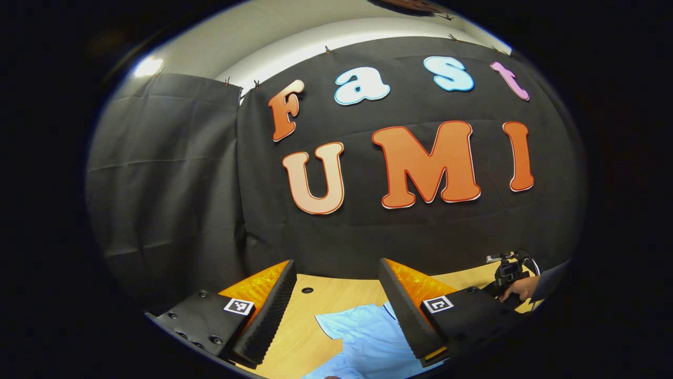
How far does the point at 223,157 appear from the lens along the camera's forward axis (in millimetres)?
870

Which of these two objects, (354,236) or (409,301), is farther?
(354,236)

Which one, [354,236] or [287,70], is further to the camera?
[287,70]

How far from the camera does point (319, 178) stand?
0.694 metres

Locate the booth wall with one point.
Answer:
(173, 173)

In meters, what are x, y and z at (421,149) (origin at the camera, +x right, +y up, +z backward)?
(0.294, 0.170, -0.509)

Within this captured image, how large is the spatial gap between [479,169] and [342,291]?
2.533 ft

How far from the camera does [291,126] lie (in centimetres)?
76.2

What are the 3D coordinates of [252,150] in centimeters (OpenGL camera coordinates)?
(-50.4, 29.2, -89.2)

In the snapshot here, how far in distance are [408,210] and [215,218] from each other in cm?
98.6

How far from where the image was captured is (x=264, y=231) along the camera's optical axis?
0.868 m

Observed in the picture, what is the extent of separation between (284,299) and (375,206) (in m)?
0.540

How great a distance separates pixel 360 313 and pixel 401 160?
625 mm

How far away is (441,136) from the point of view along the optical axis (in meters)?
0.471

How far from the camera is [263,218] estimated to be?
867 mm

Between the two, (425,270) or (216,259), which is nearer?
(425,270)

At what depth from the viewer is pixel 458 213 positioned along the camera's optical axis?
0.486 meters

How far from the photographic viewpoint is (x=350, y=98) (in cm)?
59.5
